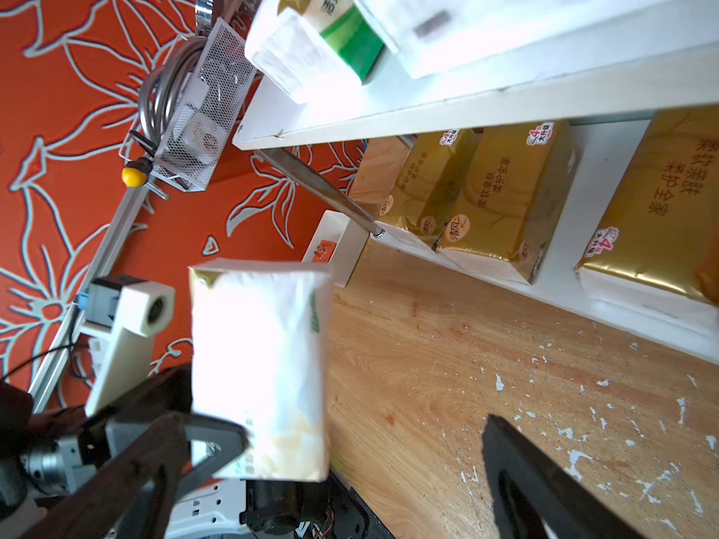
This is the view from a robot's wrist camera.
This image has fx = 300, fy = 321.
the spot at pixel x=337, y=78 z-depth - 17 cm
the spot at pixel x=263, y=218 z-depth - 71 cm
the spot at pixel x=101, y=197 z-depth - 51 cm
the spot at pixel x=245, y=360 z-depth - 17 cm
the spot at pixel x=537, y=476 z-depth - 8 cm
the spot at pixel x=568, y=88 z-depth - 8 cm
the spot at pixel x=221, y=457 depth estimate - 18 cm
straight-line distance the spot at pixel x=337, y=78 to the spot at pixel x=245, y=360 - 16 cm
